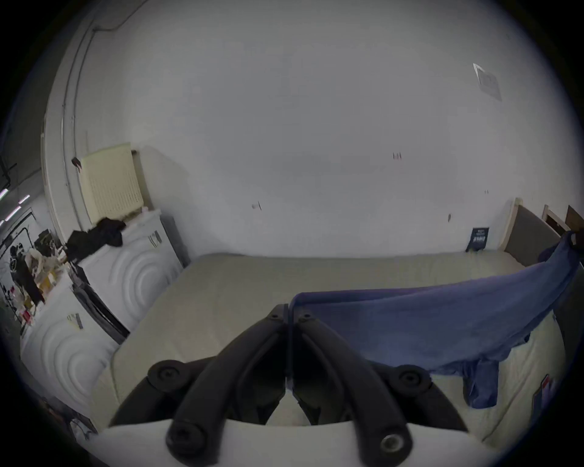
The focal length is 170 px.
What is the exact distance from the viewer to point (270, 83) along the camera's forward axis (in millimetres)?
528

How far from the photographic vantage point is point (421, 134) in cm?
50.3

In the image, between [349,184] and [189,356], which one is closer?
[189,356]

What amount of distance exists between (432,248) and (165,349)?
1.266 metres

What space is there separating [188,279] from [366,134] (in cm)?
104.0

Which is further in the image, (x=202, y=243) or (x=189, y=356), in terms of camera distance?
(x=202, y=243)

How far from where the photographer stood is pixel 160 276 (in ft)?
2.625

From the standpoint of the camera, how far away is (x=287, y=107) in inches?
22.54

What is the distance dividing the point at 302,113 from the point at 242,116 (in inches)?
10.37

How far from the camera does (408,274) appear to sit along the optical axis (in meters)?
0.613

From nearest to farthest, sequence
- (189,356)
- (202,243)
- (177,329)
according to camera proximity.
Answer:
(189,356) < (177,329) < (202,243)

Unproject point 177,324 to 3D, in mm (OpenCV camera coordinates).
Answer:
(-441, 348, 509)

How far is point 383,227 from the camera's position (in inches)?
28.75

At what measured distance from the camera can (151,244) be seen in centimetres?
75.8

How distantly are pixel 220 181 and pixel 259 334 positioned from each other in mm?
848

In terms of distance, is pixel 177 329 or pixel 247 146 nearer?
pixel 177 329

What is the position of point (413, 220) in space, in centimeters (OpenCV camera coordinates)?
(57.0, -6.4, 68.3)

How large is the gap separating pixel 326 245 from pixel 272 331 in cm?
77.1

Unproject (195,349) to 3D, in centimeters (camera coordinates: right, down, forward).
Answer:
(-31.6, 37.7, 42.3)

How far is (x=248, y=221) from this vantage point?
859mm

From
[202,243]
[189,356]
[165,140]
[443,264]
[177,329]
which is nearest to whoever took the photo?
[189,356]

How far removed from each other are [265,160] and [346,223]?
45.7 centimetres

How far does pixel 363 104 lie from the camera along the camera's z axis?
0.511m
